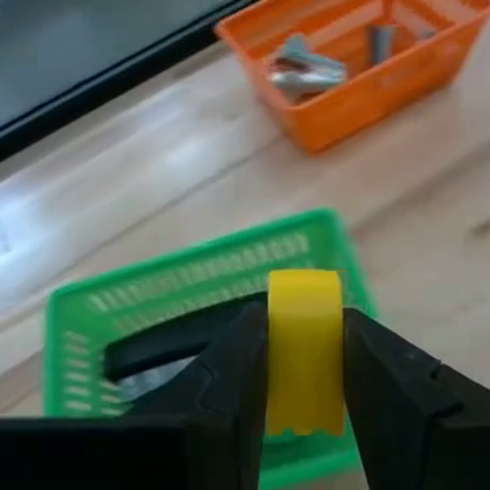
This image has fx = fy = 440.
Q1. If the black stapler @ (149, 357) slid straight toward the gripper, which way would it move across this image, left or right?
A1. right

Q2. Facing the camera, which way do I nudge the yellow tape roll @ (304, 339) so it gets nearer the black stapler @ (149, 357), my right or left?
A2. right

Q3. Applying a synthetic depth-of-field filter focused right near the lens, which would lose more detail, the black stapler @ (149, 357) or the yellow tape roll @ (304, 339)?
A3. the black stapler

